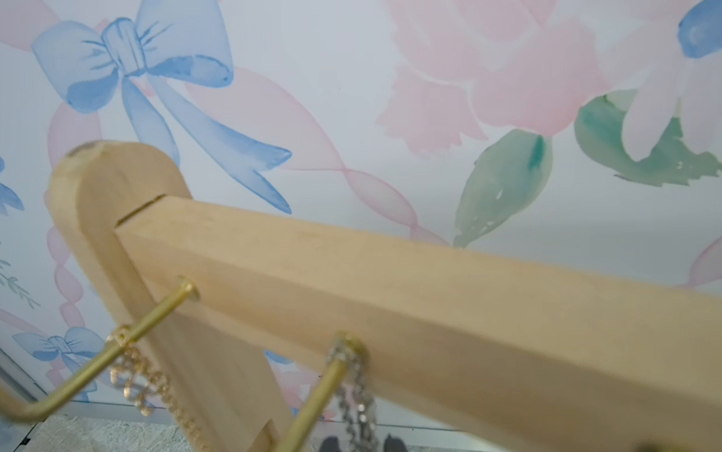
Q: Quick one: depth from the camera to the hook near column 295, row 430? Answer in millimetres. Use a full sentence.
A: The z-distance from the camera to the hook near column 295, row 430 is 55 mm.
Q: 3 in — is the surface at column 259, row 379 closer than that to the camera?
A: no
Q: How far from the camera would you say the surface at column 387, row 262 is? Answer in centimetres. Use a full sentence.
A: The surface at column 387, row 262 lies at roughly 6.2 cm from the camera.
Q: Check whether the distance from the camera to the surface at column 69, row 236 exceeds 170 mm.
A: no
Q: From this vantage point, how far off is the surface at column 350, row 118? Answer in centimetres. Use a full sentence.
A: From the lens, the surface at column 350, row 118 is about 25.0 cm away.
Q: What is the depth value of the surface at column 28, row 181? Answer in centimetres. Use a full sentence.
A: In this image, the depth of the surface at column 28, row 181 is roughly 33.1 cm.
